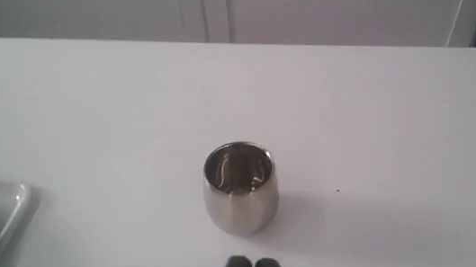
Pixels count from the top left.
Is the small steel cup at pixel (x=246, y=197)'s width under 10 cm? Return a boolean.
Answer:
True
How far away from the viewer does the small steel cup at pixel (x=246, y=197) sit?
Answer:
Roughly 15.8 in
